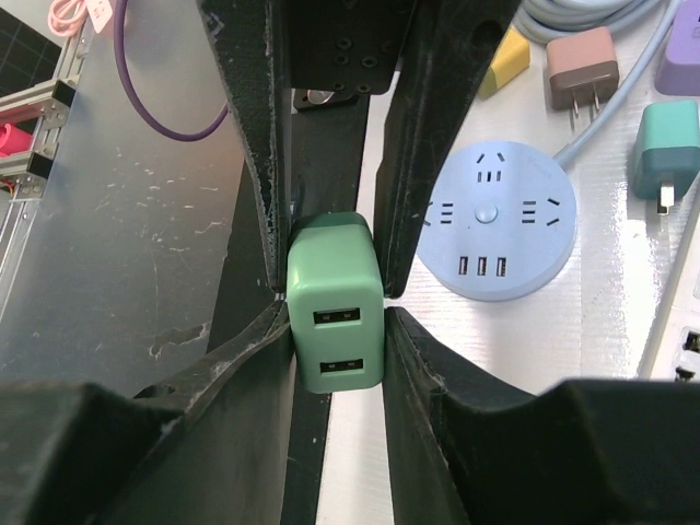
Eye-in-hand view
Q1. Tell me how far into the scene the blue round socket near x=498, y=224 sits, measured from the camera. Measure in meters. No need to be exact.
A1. 0.28 meters.

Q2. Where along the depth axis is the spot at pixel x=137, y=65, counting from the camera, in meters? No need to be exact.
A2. 0.59 meters.

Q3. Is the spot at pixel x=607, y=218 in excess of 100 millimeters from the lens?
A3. Yes.

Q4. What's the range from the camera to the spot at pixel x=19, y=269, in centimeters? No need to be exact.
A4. 58 centimeters.

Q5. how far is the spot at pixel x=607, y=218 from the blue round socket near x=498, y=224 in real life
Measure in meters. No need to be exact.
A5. 0.07 meters.

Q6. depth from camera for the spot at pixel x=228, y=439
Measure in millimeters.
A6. 69 millimeters.

